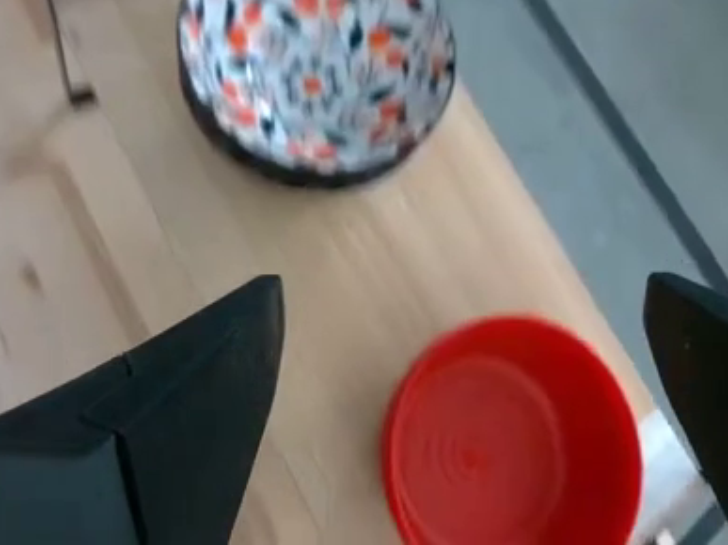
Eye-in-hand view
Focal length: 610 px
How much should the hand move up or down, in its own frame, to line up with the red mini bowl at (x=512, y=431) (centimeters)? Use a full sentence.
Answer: The gripper's vertical error to the red mini bowl at (x=512, y=431), expressed in its own frame, is 15.8 cm down.
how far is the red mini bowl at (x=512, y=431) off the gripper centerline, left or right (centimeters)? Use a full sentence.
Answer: Measured left/right from the fingertips, the red mini bowl at (x=512, y=431) sits 3.3 cm right.
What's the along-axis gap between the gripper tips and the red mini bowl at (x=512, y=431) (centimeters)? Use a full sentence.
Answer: Ignoring sideways offset, the red mini bowl at (x=512, y=431) is ahead of the fingertips along the tool axis by 15.2 cm.
